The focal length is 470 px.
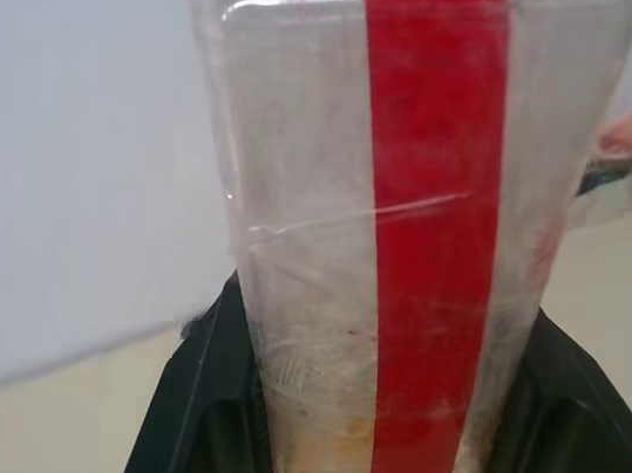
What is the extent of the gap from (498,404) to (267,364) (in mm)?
33

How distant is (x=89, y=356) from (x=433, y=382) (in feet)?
1.73

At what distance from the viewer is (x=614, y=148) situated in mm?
504

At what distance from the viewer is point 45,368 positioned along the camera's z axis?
496mm

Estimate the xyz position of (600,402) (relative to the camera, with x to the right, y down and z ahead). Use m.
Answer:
(0.038, 0.022, 0.060)

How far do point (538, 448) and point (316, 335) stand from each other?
0.111 ft

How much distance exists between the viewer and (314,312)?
0.06 meters

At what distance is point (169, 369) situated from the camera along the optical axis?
0.06 metres

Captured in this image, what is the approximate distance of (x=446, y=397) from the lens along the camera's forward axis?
0.205 ft

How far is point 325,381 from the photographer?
0.06m

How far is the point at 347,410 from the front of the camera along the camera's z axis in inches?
2.50

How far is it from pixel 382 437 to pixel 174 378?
0.098 feet

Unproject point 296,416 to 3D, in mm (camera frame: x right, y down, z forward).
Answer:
(-3, 26, 66)

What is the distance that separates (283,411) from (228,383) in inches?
0.43

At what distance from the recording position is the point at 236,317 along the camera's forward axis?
6.9 cm

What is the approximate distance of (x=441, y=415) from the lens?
0.208 ft

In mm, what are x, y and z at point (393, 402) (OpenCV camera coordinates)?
(10, 22, 62)
